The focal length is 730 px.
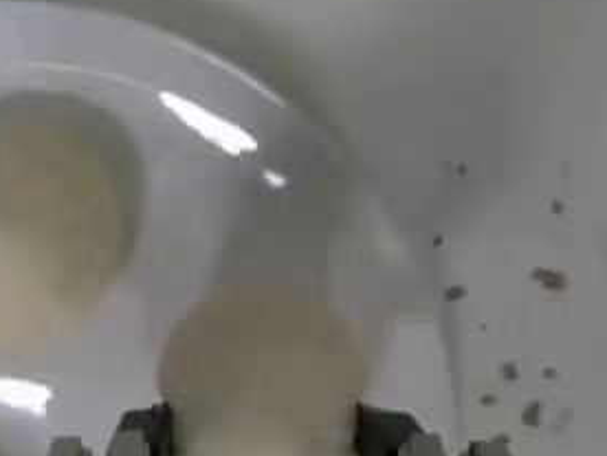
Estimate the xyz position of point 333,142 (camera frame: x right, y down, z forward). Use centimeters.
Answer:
(1.1, -3.4, 29.4)

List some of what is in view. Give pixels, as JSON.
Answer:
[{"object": "bun", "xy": [262, 380]}]

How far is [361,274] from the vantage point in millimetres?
275

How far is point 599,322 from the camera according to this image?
31.4cm

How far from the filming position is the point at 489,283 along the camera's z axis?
0.30m

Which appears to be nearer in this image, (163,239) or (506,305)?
(163,239)

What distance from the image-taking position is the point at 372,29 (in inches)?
11.79

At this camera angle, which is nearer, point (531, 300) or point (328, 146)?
point (328, 146)

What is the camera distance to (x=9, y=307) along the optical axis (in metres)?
0.24

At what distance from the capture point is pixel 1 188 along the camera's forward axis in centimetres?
24.1

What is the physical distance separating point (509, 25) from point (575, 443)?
174 millimetres

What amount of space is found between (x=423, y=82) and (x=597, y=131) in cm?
7.7

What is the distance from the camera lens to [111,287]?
10.36 inches

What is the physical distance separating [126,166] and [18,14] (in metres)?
0.06

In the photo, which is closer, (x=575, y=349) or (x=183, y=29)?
(x=183, y=29)

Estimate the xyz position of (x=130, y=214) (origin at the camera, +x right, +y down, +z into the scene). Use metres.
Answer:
(-0.065, -0.005, 0.266)

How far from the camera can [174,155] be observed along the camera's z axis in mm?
265
